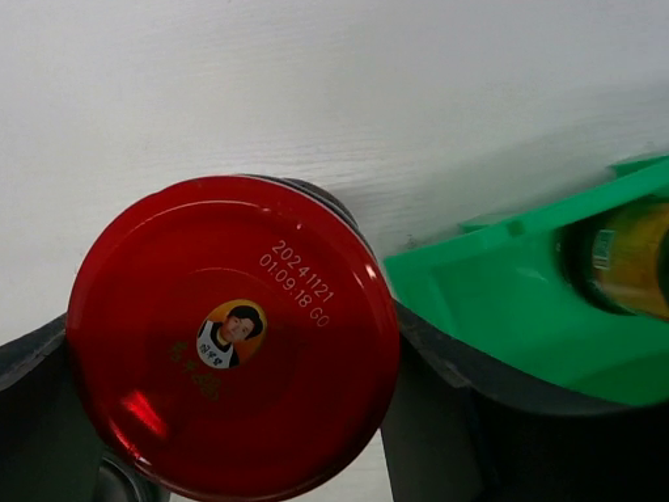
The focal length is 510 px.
For my lab report, what is the width of the red cap located at [235, 333]? Give it in meters.
0.064 m
What depth does the camera see the red cap located at [235, 333] at? Give it in meters.
0.099 m
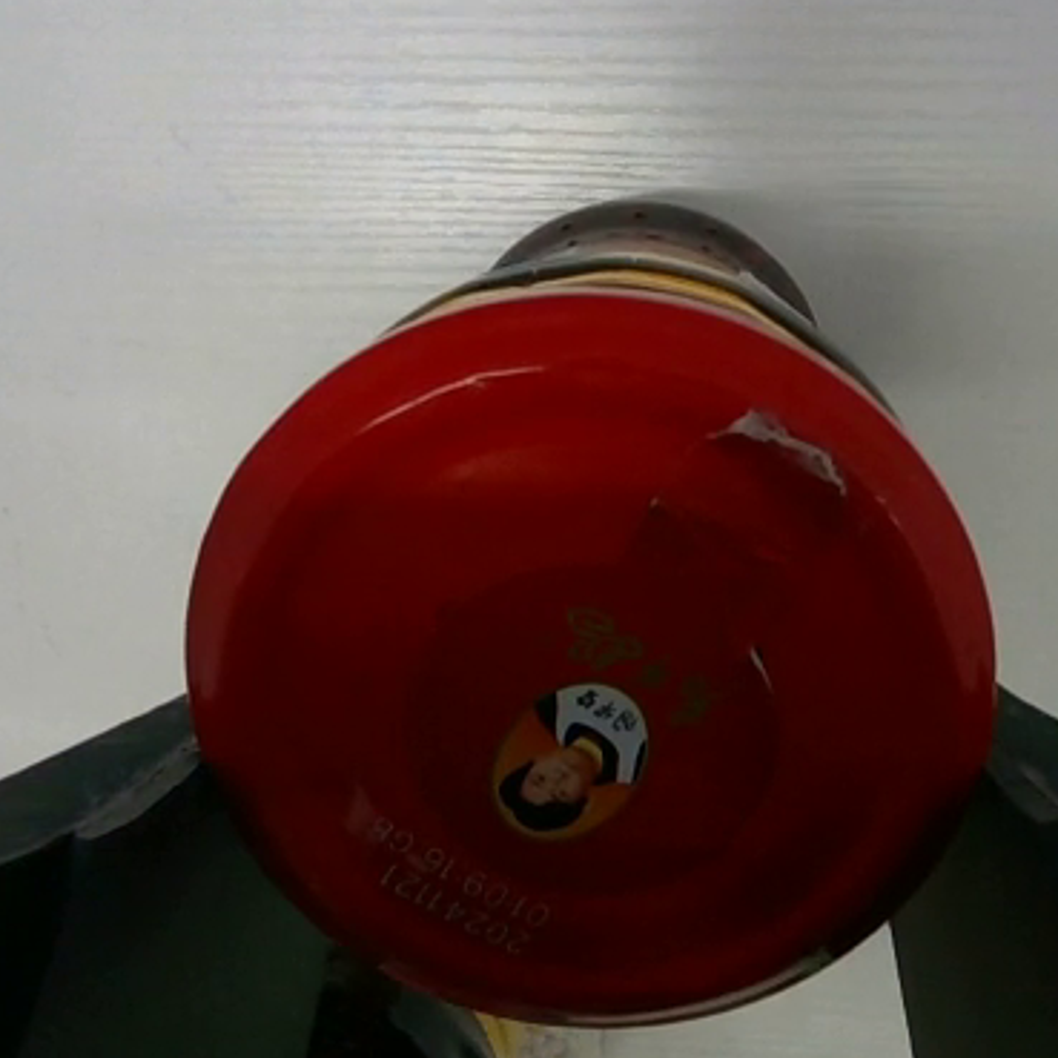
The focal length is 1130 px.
What depth does the camera see the red cap located at [592, 652] at? Give it in meters.
0.091 m
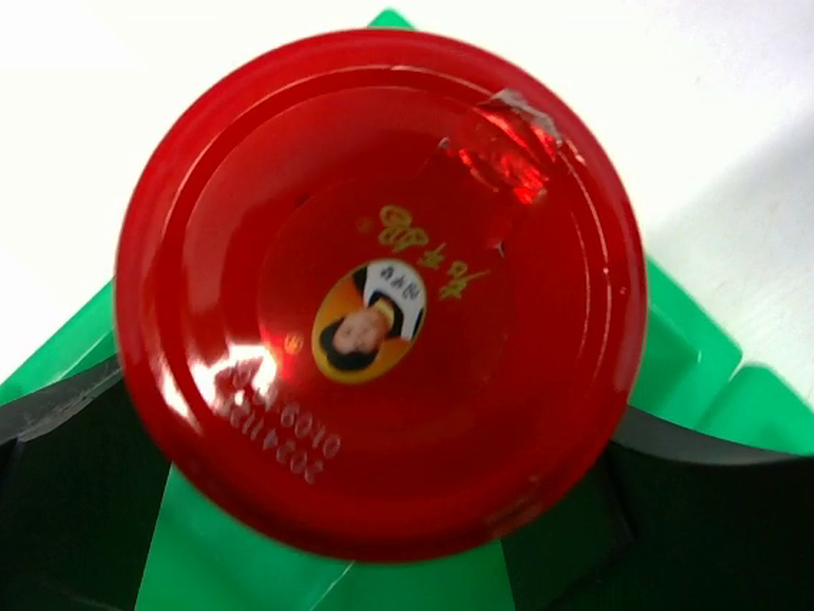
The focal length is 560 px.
What depth does the camera see the red cap located at [381, 266] at? Give it in meters.
0.071 m
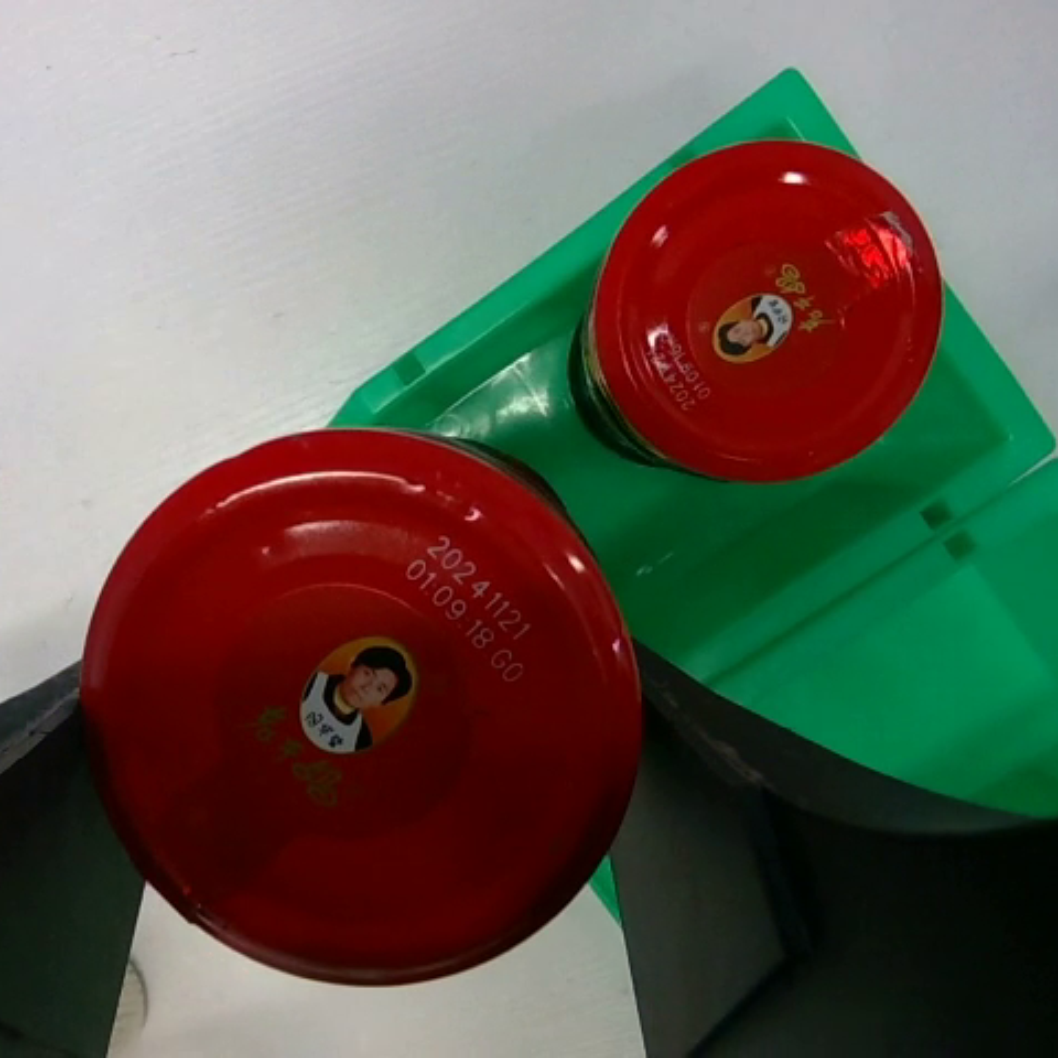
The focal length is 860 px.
What depth does the camera see the red cap located at [364, 688] at? Give it in meters.
0.100 m
